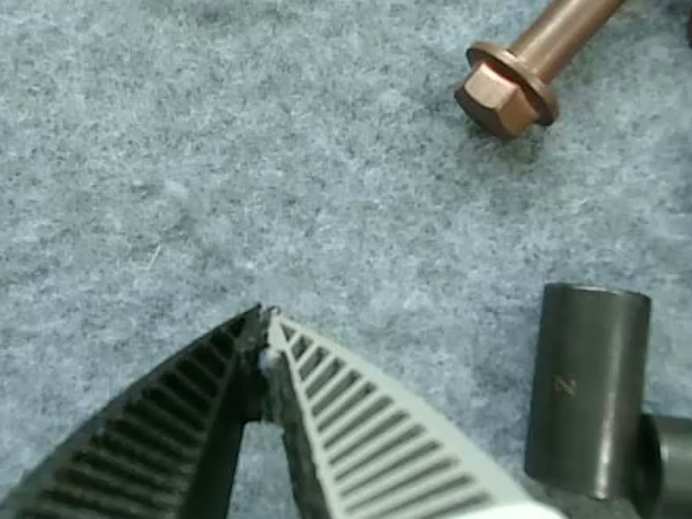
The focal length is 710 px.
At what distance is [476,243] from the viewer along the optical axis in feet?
0.455

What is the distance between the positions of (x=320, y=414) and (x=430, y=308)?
47mm

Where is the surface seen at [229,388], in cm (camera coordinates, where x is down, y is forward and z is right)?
(1.9, 10.7, -1.8)

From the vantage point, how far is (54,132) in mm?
146

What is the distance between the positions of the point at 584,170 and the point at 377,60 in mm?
46

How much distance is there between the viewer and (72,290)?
0.144 metres

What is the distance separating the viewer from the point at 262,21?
5.66 inches

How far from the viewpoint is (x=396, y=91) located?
0.141 m

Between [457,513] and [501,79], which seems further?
[501,79]

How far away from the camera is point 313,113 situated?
0.142 m

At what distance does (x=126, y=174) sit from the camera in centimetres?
14.4

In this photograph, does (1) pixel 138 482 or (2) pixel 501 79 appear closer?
(1) pixel 138 482

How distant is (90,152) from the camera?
0.476ft

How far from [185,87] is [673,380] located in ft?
0.360

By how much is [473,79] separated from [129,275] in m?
0.078

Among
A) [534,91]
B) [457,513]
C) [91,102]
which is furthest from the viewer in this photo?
[91,102]

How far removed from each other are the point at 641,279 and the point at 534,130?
3.4 cm

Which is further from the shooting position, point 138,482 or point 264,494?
point 264,494

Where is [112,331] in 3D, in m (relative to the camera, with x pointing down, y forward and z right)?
(0.015, 0.143, -0.048)

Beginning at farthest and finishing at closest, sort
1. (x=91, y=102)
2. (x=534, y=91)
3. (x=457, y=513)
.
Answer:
(x=91, y=102) > (x=534, y=91) > (x=457, y=513)

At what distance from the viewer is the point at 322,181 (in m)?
0.141

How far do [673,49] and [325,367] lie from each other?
92 mm

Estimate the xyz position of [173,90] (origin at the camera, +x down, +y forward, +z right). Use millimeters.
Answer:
(-35, 144, -36)
